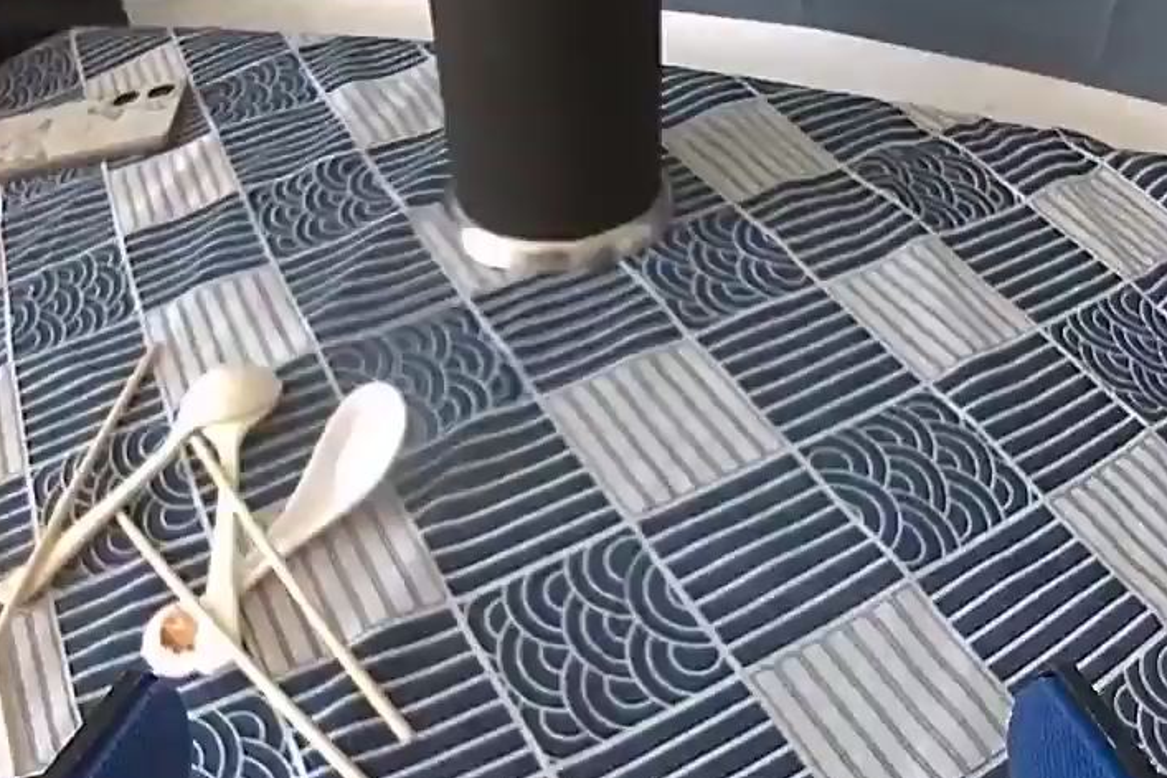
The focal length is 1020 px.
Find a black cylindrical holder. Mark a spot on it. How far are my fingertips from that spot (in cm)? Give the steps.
Where the fingertips would meet: at (594, 675), depth ≈ 12.9 cm
Black cylindrical holder: at (543, 58), depth ≈ 40.9 cm
Ahead = object depth − fingertip depth = 40.9 − 12.9 = 28.0 cm
Right of the fingertips ≈ -1.8 cm
Down from the fingertips ≈ -17.6 cm
Distance = √(ahead² + right² + down²) = √(28.0² + (-1.8)² + (-17.6)²) = 33.1 cm
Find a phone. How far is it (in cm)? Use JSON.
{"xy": [80, 131], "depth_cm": 58.9}
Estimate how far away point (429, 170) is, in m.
0.54
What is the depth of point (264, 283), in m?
0.48
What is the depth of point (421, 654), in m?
0.34
